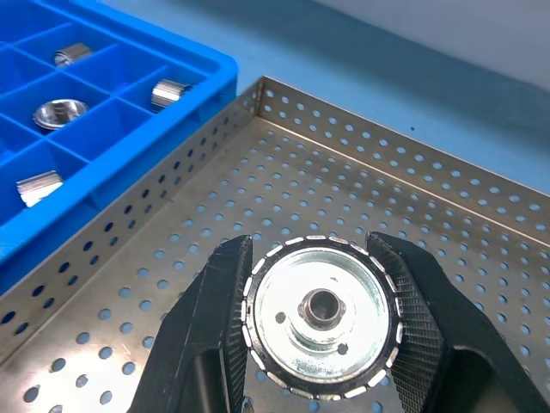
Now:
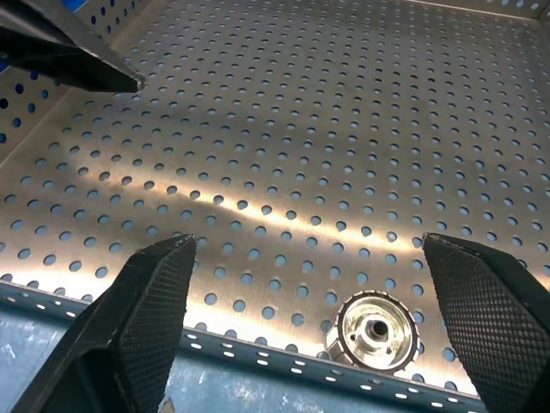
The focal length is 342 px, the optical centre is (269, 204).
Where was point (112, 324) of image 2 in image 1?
on the gripper
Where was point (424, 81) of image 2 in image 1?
out of view
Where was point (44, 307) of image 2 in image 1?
out of view
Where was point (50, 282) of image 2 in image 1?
out of view
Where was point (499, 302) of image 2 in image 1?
on the gripper
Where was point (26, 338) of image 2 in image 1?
out of view
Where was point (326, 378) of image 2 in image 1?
out of view
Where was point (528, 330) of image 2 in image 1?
on the gripper
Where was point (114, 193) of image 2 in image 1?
out of view
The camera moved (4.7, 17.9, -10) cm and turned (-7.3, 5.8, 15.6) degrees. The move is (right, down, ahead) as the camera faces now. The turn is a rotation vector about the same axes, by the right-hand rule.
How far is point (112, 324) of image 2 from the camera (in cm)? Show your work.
Same point in image 1: it moves with the camera, so can't triangulate
Estimated depth ~ 6.1 cm
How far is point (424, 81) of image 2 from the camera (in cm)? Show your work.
Same point in image 1: out of view, so can't triangulate
Estimated depth ~ 31.5 cm
